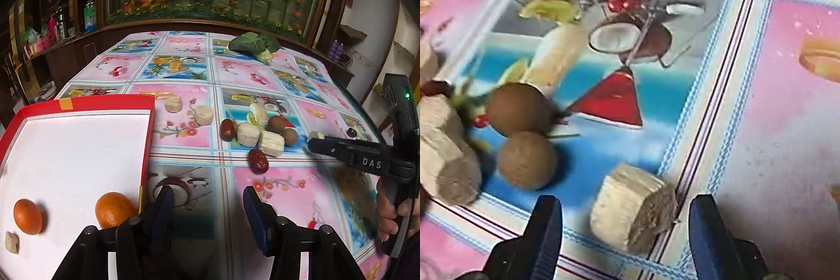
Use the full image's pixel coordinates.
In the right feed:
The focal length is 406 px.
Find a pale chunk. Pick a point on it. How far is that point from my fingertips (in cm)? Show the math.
Where the fingertips would meet: at (626, 218), depth: about 12.9 cm
Pale chunk: at (634, 209), depth: about 11.2 cm
Ahead = object depth - fingertip depth = 11.2 - 12.9 = -1.7 cm
Right of the fingertips: about 0.2 cm
Down from the fingertips: about -0.8 cm
Distance = sqrt(ahead^2 + right^2 + down^2) = sqrt((-1.7)^2 + 0.2^2 + (-0.8)^2) = 1.9 cm
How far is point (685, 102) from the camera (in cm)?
15.6
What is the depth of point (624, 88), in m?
0.168
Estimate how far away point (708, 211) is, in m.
0.106
